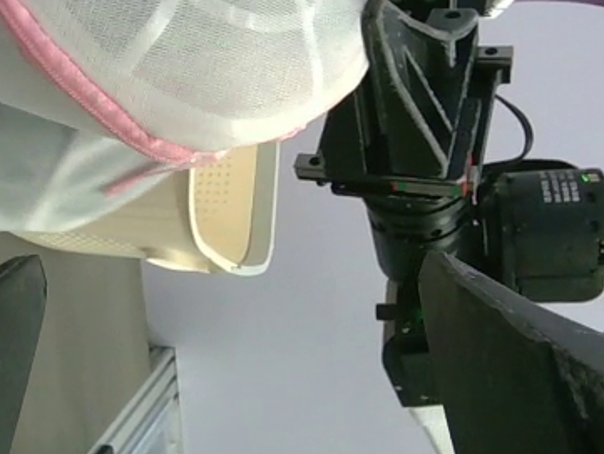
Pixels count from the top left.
Measured from the camera, the spot at 233,25 is 18.7cm away.
Ranking the spot at 174,376 and the spot at 82,361 by depth, the farther comes out as the spot at 174,376.
Depth comparison of the spot at 390,103 and the spot at 449,273: the farther is the spot at 390,103.
The photo places the spot at 377,389 at a depth of 91.0cm.
